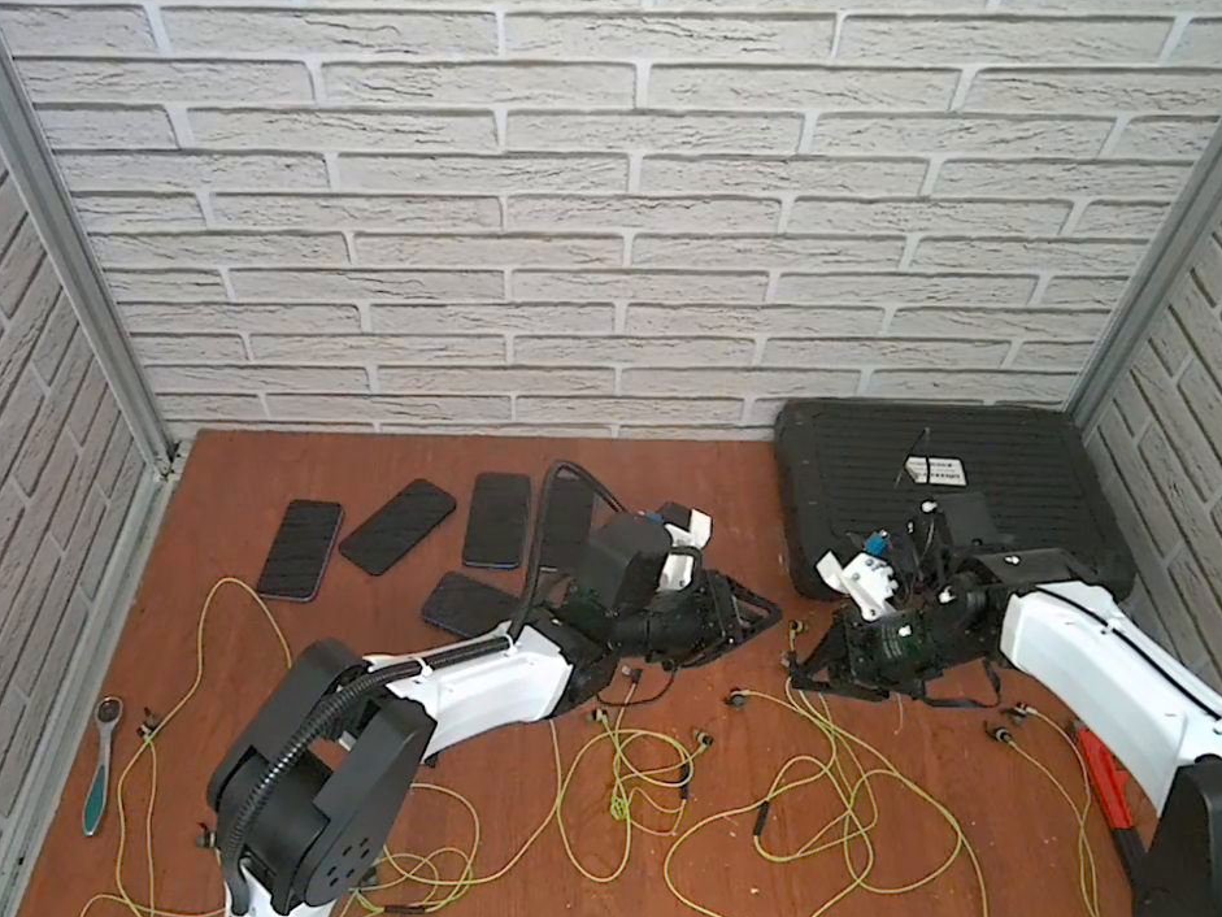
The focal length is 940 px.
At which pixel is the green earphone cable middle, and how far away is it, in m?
(625, 777), 0.930 m
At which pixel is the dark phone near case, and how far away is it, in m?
(566, 504), 1.186 m
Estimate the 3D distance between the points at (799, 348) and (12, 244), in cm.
87.3
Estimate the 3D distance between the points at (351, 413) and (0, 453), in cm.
42.0
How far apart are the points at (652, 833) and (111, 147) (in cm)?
87.3
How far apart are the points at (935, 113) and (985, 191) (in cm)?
11.4
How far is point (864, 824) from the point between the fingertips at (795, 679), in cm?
16.9
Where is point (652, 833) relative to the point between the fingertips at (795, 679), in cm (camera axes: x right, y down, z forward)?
-13.0, 15.1, 2.7
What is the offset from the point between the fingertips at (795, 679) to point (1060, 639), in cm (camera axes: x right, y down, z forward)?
9.8, -6.6, -28.1
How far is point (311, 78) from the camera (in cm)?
90.2
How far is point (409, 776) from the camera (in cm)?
53.1
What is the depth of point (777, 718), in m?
0.99
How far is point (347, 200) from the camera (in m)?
1.01
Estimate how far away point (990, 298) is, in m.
1.10
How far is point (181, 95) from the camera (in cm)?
91.4
